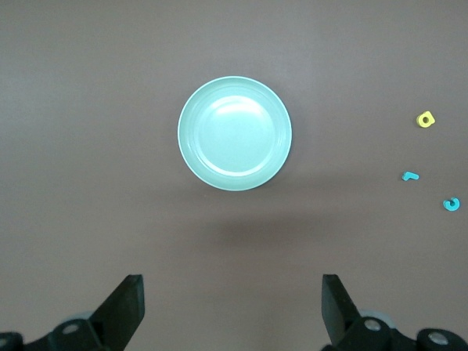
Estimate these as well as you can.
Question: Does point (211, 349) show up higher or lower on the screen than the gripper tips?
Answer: In the photo, point (211, 349) appears lower than the gripper tips.

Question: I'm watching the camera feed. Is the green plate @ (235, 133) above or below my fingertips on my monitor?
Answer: In the photo, the green plate @ (235, 133) is above the fingertips.

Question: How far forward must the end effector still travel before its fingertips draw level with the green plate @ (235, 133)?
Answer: 39.0 centimetres in the pointing direction.

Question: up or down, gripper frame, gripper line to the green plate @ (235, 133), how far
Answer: Shift 8.7 centimetres up to line up.

